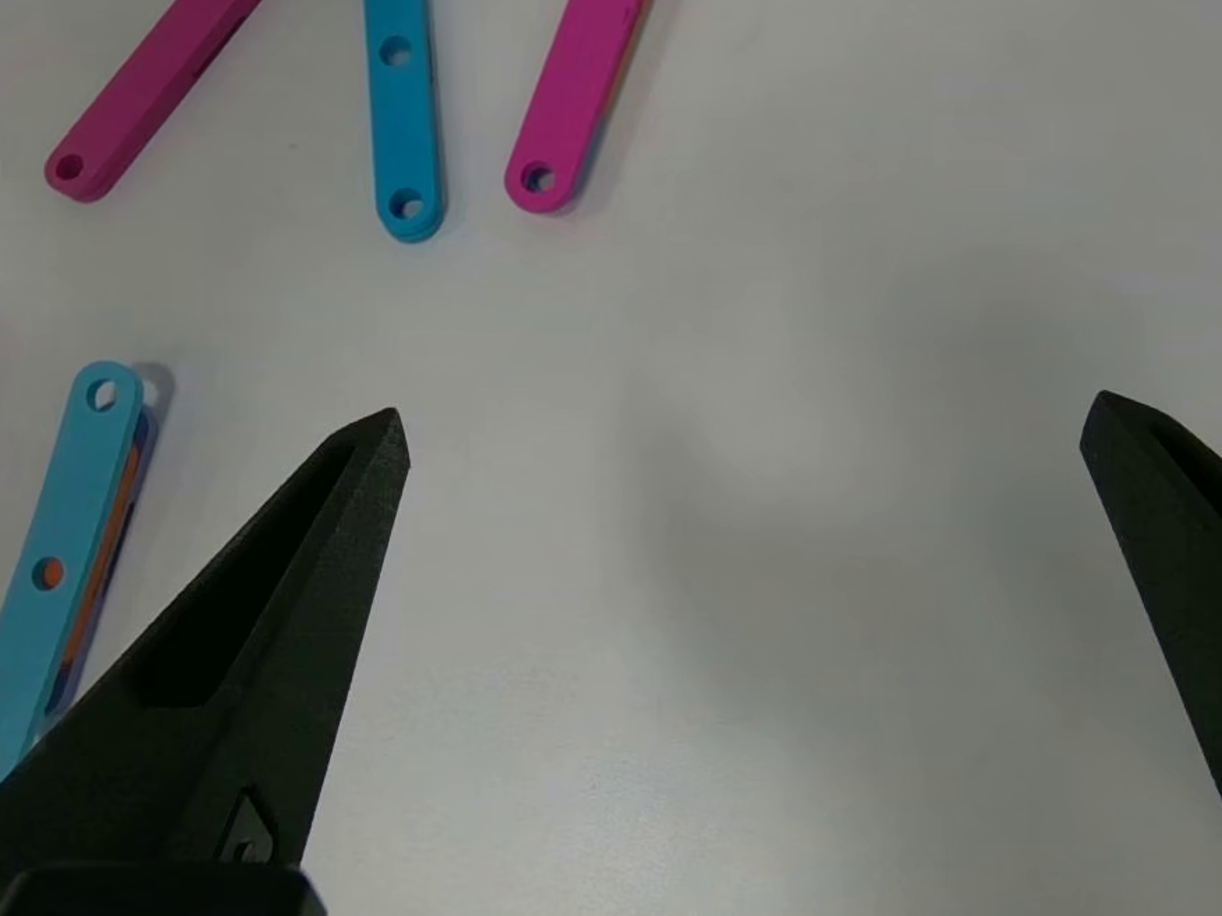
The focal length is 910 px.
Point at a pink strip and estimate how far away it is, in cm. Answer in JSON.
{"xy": [586, 60], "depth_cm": 25.1}
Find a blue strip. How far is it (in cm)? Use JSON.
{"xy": [17, 675], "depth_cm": 23.5}
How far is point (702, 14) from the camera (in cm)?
26.5
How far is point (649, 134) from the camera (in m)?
0.259
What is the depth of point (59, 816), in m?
0.070
